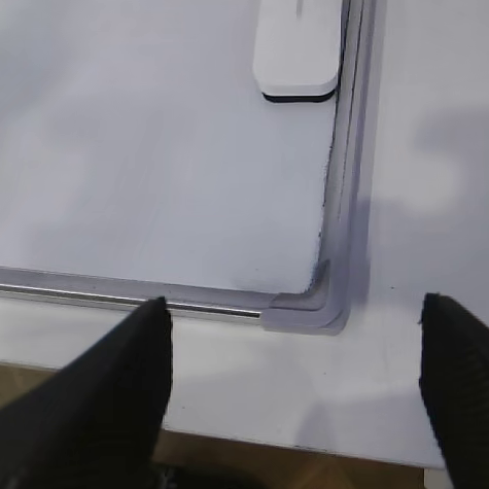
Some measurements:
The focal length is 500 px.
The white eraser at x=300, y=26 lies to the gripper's right.
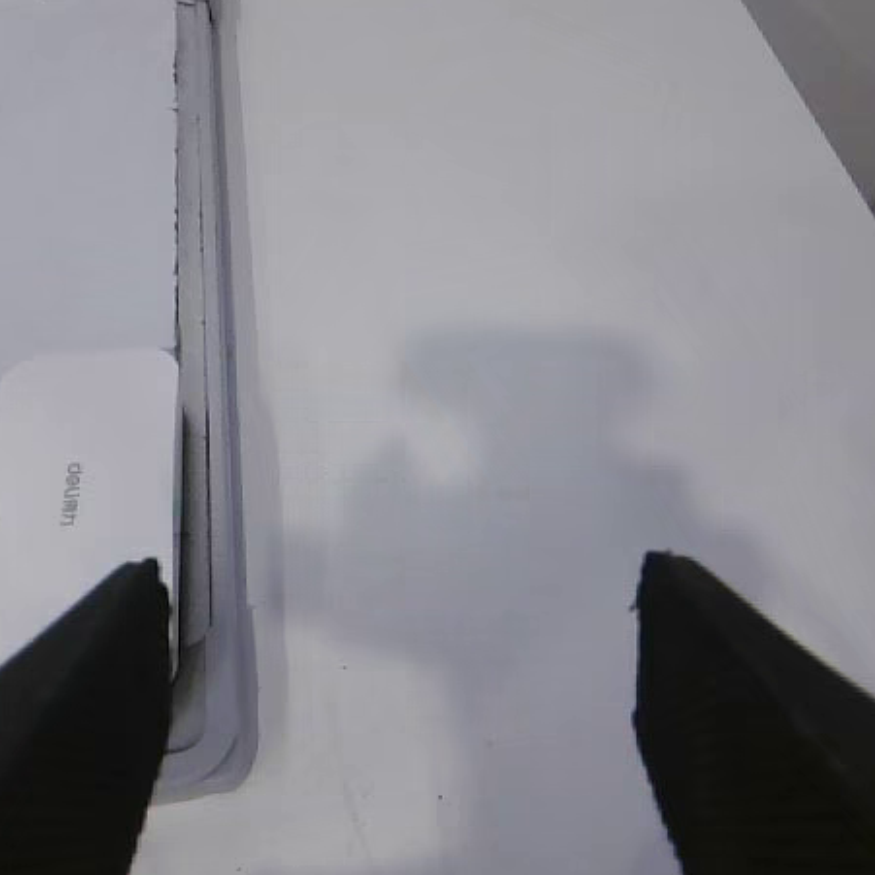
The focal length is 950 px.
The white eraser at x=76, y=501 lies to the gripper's left.
